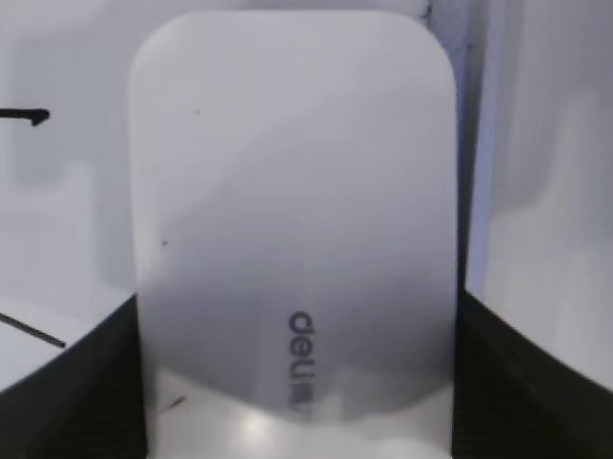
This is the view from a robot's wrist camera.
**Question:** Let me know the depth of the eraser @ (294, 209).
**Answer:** 9.5 centimetres

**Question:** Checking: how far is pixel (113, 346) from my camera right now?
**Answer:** 8.8 centimetres

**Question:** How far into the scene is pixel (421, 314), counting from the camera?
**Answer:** 9.9 centimetres

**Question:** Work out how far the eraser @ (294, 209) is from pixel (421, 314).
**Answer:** 3.2 centimetres

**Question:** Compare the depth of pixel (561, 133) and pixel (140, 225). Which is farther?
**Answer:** Pixel (561, 133)

